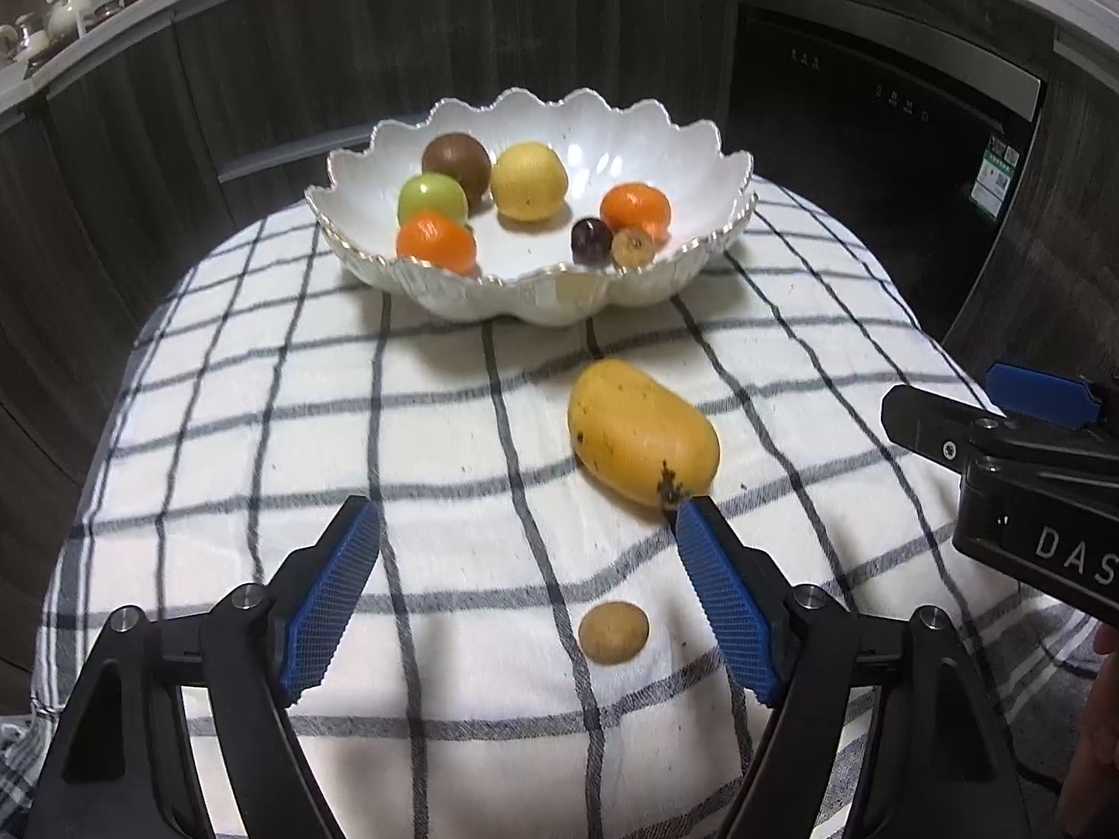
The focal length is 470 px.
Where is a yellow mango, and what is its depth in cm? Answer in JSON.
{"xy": [638, 436], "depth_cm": 17.0}
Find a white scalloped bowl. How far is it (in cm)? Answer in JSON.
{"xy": [531, 279], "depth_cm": 18.8}
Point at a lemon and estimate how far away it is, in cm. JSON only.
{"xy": [526, 179], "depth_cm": 28.6}
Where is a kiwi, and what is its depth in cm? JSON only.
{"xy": [454, 154], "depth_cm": 30.6}
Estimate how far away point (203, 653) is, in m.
0.05
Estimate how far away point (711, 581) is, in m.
0.08
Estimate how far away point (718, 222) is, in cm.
26.3
